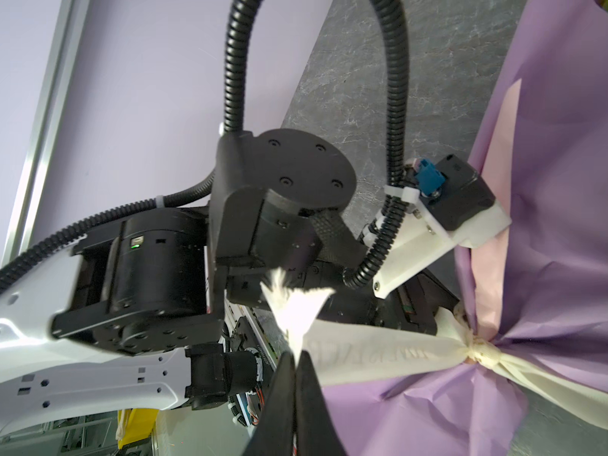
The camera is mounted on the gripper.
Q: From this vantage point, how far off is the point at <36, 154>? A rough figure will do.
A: Approximately 0.40 m
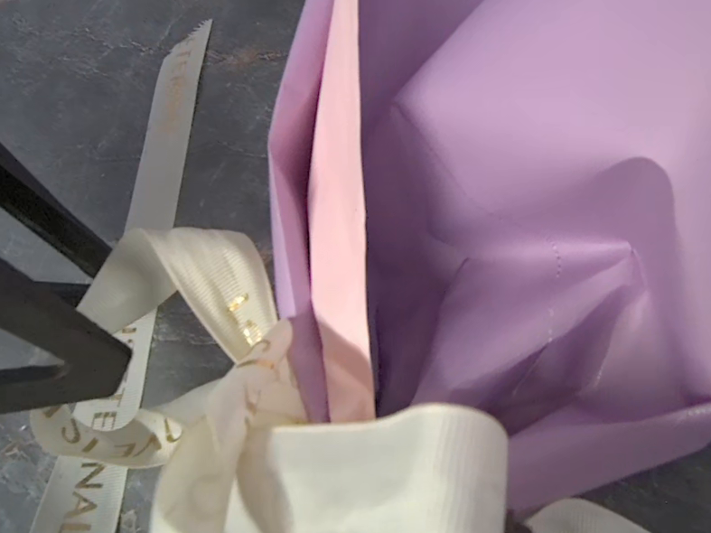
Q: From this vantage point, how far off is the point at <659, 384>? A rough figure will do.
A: Approximately 0.13 m
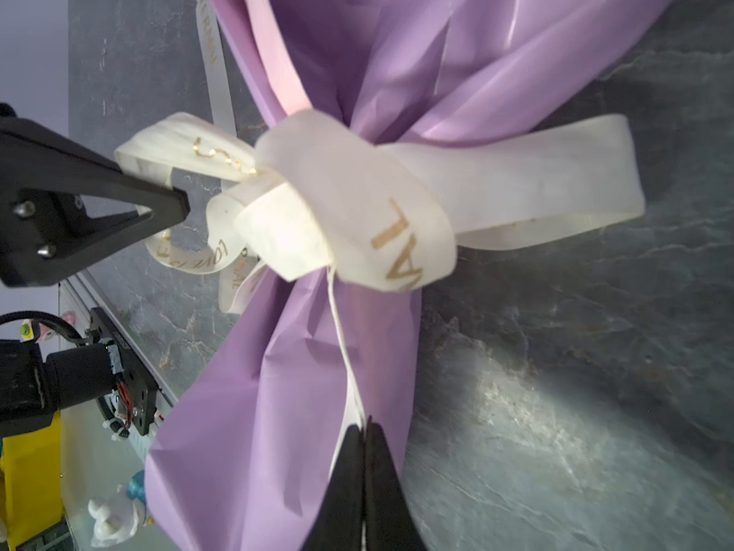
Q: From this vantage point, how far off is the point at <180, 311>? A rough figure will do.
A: Approximately 0.30 m
